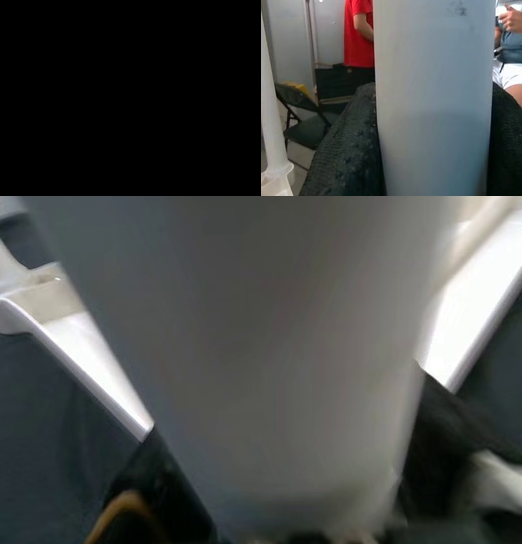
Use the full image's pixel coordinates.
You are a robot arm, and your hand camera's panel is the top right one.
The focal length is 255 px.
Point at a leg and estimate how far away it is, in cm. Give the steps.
Location: (435, 73)
Edge pixels: (376, 65), (491, 65)
Size in the image = 491 - 376 = 115 px
True size ≈ 2.9 cm
Distance = focal length · true size / size in the image = 255 · 2.9 / 115 = 6.4 cm
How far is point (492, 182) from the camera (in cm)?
6.3
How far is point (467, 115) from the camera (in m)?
0.061
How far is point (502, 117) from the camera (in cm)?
6.5
